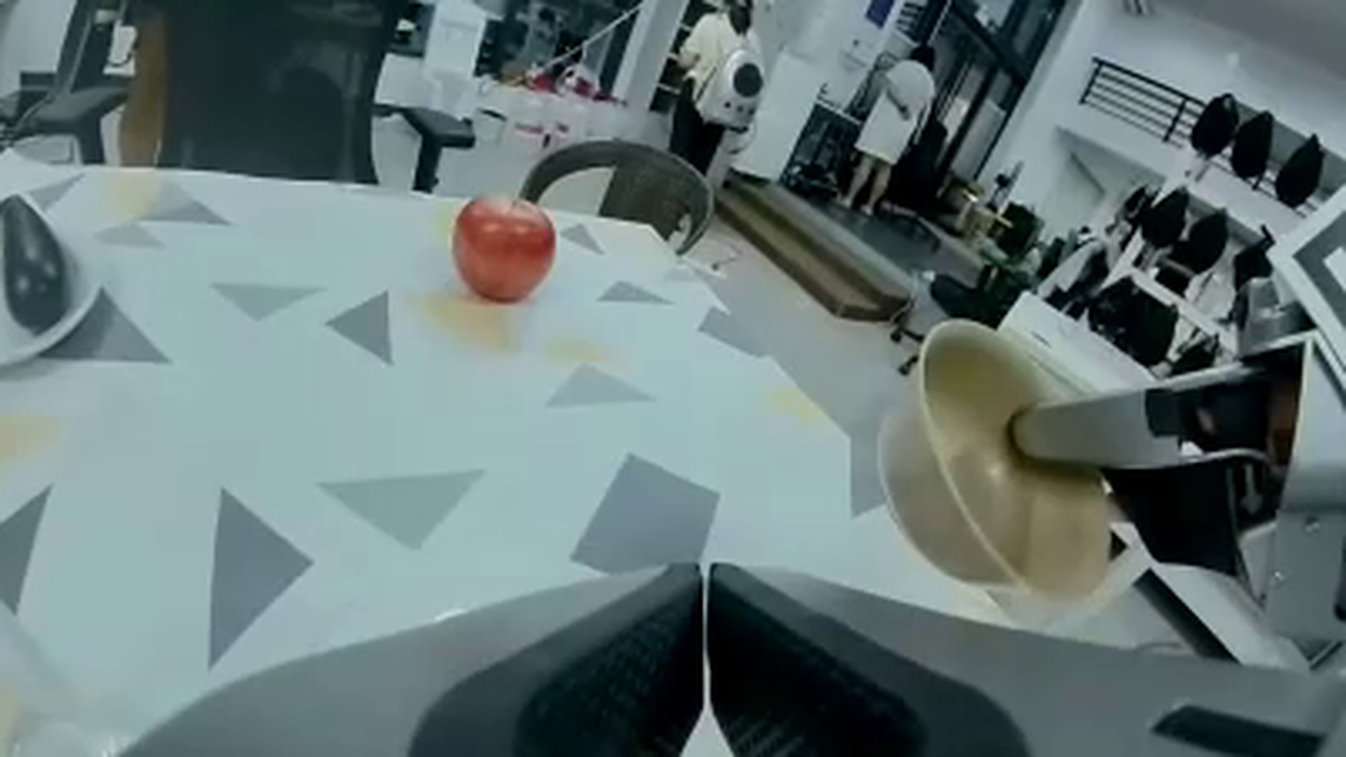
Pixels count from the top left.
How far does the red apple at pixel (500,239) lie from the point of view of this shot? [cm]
34.8 cm.
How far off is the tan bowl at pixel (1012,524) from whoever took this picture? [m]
0.191 m.
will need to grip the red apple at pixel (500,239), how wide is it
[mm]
74 mm.
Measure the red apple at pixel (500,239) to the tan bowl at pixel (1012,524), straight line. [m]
0.352 m.
